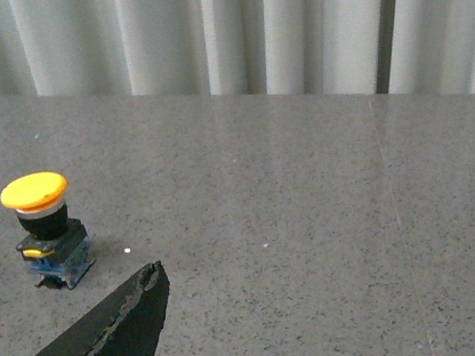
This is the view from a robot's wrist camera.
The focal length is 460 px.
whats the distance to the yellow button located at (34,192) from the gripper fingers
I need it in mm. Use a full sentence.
The gap from the gripper tips to the yellow button located at (34,192) is around 262 mm.

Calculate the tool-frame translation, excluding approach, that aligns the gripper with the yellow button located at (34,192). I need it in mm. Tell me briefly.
It's 180 mm to the left and 88 mm down.

